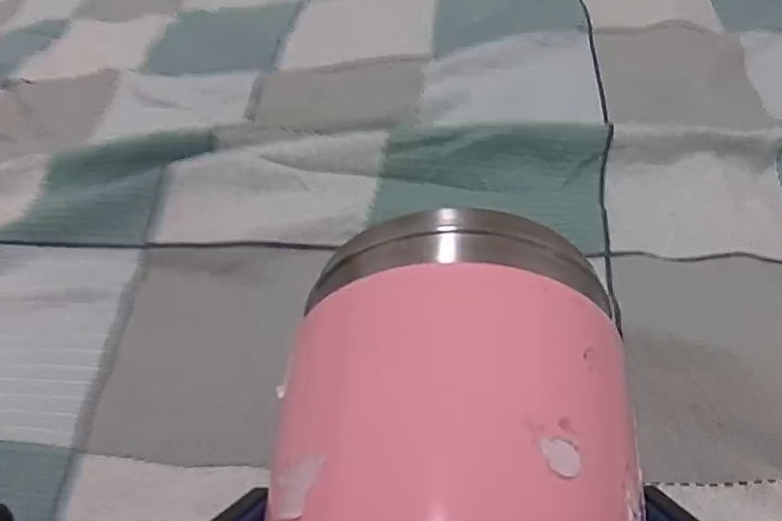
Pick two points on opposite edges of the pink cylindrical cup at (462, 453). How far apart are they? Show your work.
Real size ~ 6.2 cm
Opposite edges: (275, 455), (636, 453)
Size in the image = sqrt((636 - 275)**2 + (455 - 453)**2) = 361 px
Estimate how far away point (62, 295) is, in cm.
24.9
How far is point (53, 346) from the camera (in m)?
0.23
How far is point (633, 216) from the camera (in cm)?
27.2
